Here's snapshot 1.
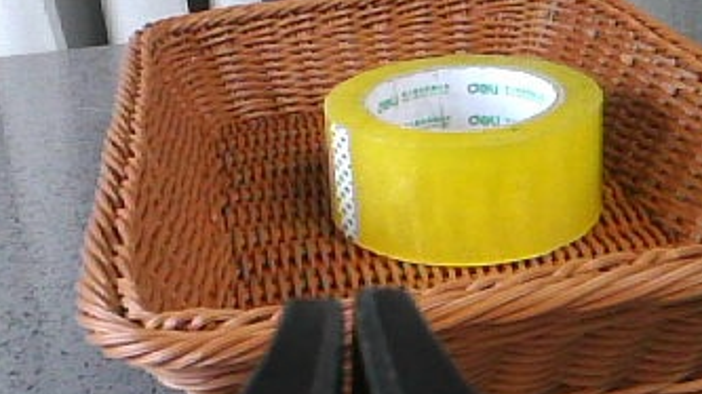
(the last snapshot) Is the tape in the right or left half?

Right.

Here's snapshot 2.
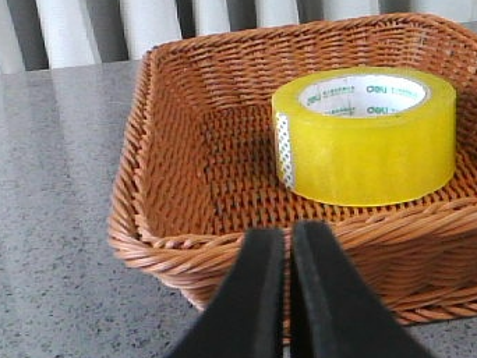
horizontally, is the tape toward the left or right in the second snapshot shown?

Right.

